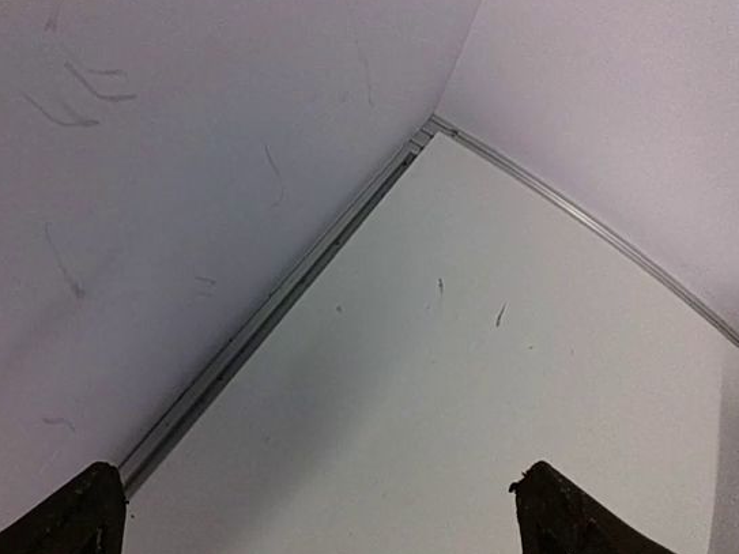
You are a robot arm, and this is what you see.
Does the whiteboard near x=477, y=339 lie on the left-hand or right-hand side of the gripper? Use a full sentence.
Aligning the TCP with the whiteboard near x=477, y=339 requires a shift to the right.
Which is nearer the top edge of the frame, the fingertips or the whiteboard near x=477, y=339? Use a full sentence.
The whiteboard near x=477, y=339 is nearer the top of the frame than the fingertips.
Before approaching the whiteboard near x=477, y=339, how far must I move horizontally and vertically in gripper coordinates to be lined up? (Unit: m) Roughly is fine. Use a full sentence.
The gripper should go 0.13 meters to the right and 0.14 meters down.
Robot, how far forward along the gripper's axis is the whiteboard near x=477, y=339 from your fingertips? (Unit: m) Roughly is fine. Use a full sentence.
Only counting the approach direction, the whiteboard near x=477, y=339 is forward of the fingertip plane by 0.25 meters.
